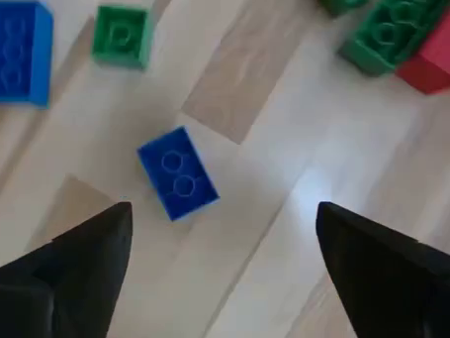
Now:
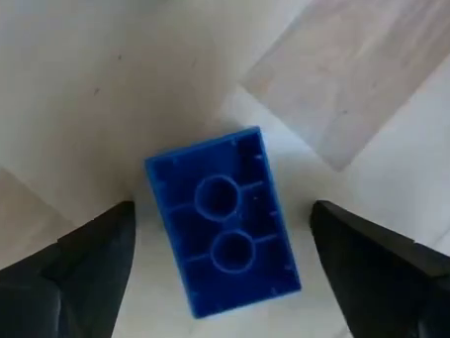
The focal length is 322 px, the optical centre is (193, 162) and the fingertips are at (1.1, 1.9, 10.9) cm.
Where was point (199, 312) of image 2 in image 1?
[173, 217]
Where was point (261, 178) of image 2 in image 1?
[190, 149]
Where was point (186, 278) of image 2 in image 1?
[164, 202]
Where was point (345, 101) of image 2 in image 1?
[234, 110]
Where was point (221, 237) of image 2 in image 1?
[177, 179]
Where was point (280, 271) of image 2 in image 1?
[209, 193]
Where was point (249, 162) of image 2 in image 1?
[183, 142]
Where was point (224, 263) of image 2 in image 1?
[180, 192]
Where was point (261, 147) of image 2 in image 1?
[186, 134]
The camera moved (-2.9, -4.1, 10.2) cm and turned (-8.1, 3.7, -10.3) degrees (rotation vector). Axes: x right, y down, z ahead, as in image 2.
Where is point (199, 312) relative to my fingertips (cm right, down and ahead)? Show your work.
Same point in image 1: (173, 217)
Lens distortion: small
With the camera's turn undone = (173, 217) rotated by (8.1, -3.7, 10.3) degrees = (147, 165)
Disparity in y = 165 - 312 = -147 px
Pixels from centre = 165 - 162 = 3 px
Depth = (focal length * move down - pixels from centre * move ahead) / disparity = (322 * (-4.1) - 3 * 10.2) / (-147) = (-1320.2 - 30.6) / (-147) = -1350.8 / (-147) = 9.2 cm
Right of the camera = (x - centre x) * depth / focal length = (199 - 193) * 9.2 / 322 = 0.2 cm
Down from the camera = (y - centre y) * depth / focal length = (312 - 162) * 9.2 / 322 = 4.3 cm
From the fingertips = (right, down, depth) - fingertips = (0.2, 4.3, 9.2) - (1.1, 1.9, 10.9) = (-0.9, 2.4, -1.7) cm
Between the fingers? maybe
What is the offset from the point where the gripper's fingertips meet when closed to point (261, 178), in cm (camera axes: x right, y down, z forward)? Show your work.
Same point in image 1: (190, 149)
Lens distortion: small
With the camera's turn undone = (190, 149) rotated by (8.1, -3.7, 10.3) degrees = (176, 101)
Disparity in x = 176 - 261 = -85 px
Pixels from centre = 176 - 193 = -17 px
Depth = (focal length * move right - pixels from centre * move ahead) / disparity = (322 * (-2.9) - (-17) * 10.2) / (-85) = (-933.8 - (-173.4)) / (-85) = -760.4 / (-85) = 8.9 cm
Right of the camera = (x - centre x) * depth / focal length = (261 - 193) * 8.9 / 322 = 1.9 cm
Down from the camera = (y - centre y) * depth / focal length = (178 - 162) * 8.9 / 322 = 0.4 cm
From the fingertips = (right, down, depth) - fingertips = (1.9, 0.4, 8.9) - (1.1, 1.9, 10.9) = (0.8, -1.5, -2.0) cm
Between the fingers? no
